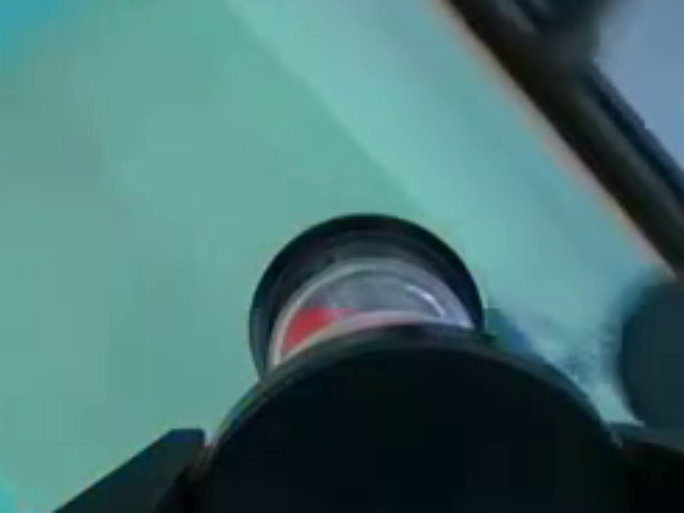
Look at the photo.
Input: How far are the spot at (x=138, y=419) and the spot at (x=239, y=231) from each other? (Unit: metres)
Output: Around 0.071 m
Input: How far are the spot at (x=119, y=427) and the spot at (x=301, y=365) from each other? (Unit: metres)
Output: Around 0.207 m
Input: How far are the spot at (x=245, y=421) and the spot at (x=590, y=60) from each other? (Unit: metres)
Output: Around 0.297 m
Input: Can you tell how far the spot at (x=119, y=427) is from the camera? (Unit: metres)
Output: Around 0.278 m
